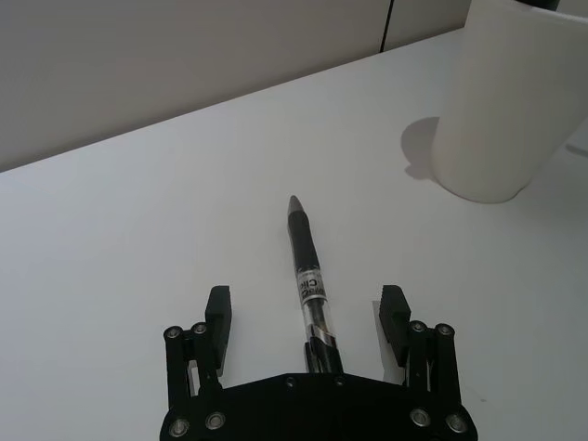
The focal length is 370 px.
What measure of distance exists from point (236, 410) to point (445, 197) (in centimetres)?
18.8

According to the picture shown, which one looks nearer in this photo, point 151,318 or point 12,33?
point 151,318

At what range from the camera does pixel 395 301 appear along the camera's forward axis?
0.165 m

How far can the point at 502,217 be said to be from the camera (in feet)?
0.743

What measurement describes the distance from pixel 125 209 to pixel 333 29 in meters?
0.243

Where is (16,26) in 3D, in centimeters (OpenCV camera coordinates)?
(-15.0, -10.5, 19.6)

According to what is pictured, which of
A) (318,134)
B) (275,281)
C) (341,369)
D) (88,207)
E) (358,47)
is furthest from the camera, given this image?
(358,47)

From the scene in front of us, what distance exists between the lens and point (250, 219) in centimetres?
21.6

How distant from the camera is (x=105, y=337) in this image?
6.48 inches

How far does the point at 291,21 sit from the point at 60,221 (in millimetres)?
228

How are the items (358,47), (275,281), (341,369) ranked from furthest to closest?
(358,47)
(275,281)
(341,369)

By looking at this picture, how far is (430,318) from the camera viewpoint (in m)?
0.178

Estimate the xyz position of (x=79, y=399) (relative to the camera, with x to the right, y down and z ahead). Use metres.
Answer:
(-0.087, 0.073, 0.147)

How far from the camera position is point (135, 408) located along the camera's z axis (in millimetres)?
146

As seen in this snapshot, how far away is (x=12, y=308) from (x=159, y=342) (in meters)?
0.074

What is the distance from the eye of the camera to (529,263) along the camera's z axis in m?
0.204

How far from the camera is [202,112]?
289 millimetres

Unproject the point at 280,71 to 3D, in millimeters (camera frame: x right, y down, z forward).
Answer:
(-12, -132, 325)

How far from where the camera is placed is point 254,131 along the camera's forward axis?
0.275 metres

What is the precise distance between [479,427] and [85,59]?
0.287 metres

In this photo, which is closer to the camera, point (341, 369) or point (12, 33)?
point (341, 369)

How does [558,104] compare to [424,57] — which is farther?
[424,57]

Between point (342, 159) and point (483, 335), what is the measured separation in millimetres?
141
